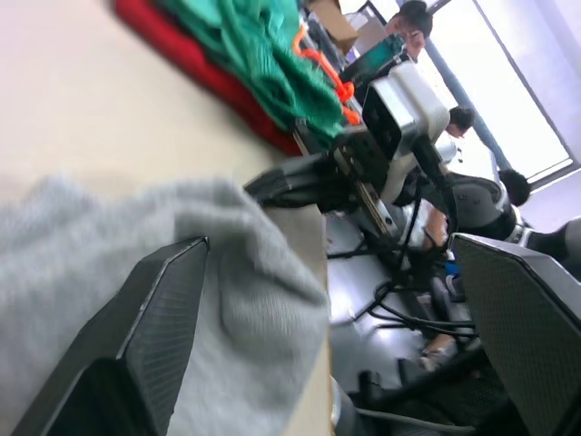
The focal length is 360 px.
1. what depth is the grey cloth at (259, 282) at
12.6cm
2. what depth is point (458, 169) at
27.5cm
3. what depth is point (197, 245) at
9.1cm
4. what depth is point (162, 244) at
10.5cm
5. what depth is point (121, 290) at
6.9cm
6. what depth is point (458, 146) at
28.6cm
